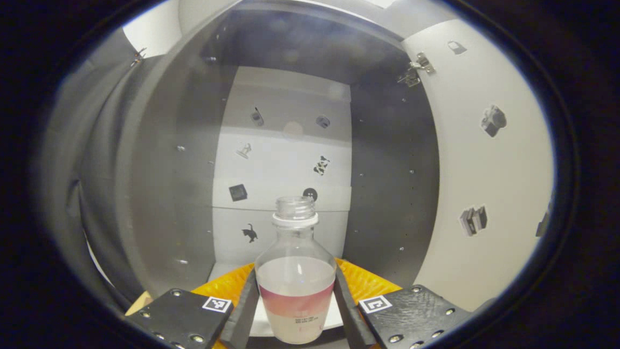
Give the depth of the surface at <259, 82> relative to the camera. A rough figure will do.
0.40 meters.
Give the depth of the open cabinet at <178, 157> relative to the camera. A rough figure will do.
0.16 meters.
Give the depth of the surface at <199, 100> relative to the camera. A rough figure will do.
0.19 meters.
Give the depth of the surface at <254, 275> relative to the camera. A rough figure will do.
0.10 meters.
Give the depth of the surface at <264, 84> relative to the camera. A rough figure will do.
0.40 meters.
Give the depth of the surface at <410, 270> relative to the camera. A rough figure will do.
0.22 meters.
